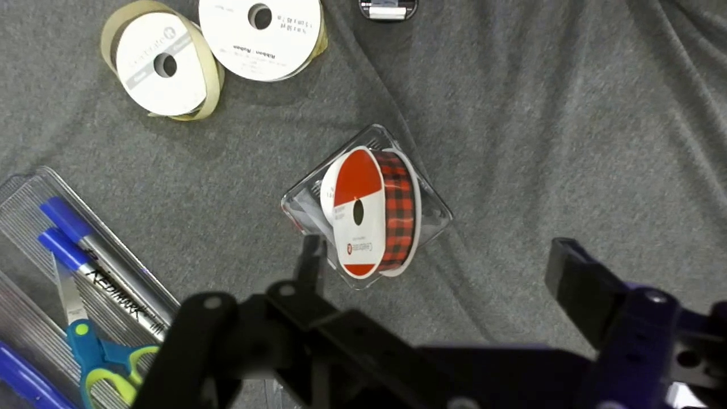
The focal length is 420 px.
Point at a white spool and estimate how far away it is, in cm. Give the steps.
Location: (155, 40)
Edges: (120, 78), (196, 54)
Apparent size = √((196 − 120)² + (78 − 54)²) = 80 px
Actual size ≈ 7.1 cm
Depth = focal length × actual size / apparent size = 420 × 7.1 / 80 = 37.3 cm
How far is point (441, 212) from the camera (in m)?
0.39
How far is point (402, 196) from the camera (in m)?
0.28
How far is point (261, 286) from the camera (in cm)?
41.6
